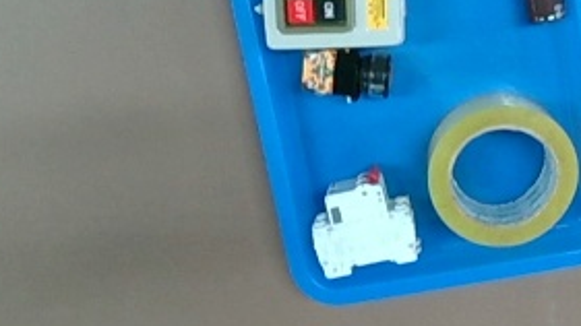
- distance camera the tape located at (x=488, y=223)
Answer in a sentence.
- From the look of it, the tape located at (x=488, y=223) is 61.3 cm from the camera.
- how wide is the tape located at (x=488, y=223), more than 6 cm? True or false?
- true
